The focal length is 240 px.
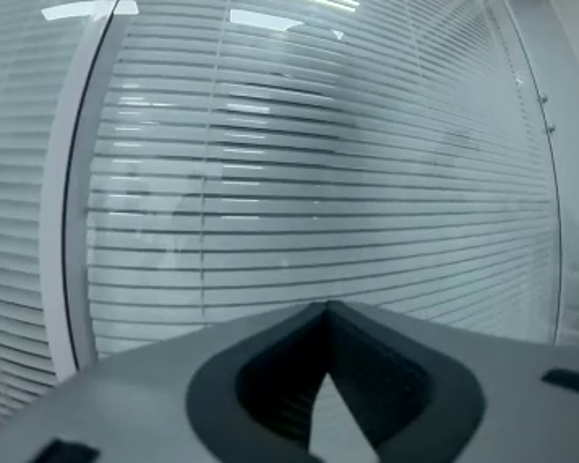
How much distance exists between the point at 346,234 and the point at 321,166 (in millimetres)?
92

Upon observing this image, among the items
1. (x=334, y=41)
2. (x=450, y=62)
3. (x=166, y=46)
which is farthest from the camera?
(x=450, y=62)

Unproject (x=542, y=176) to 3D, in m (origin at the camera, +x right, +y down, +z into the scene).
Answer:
(0.636, -0.112, 0.418)

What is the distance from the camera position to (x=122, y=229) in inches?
9.93

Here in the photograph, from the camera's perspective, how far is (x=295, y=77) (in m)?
0.268

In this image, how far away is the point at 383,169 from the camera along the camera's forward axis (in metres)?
0.310

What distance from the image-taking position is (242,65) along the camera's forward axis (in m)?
0.253

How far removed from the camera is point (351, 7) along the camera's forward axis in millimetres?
276

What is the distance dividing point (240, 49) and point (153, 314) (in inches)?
13.09

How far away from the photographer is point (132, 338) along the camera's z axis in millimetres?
268

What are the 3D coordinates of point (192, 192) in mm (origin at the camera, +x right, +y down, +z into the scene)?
(-108, -41, 263)

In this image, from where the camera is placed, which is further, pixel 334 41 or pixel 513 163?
pixel 513 163

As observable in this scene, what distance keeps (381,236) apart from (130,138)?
33.2cm

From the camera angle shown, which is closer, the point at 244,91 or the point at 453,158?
the point at 244,91

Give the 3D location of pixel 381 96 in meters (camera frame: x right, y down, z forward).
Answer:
(0.131, -0.192, 0.299)

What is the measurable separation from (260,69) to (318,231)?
214 mm

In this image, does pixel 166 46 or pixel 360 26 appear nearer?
pixel 166 46

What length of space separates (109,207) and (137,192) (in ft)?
0.119

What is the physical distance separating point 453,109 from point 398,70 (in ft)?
0.424

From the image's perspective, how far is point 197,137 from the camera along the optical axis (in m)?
0.254

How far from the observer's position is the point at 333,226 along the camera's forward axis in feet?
0.995

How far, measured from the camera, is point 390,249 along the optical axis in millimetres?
326

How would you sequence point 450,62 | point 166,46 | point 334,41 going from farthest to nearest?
point 450,62 → point 334,41 → point 166,46
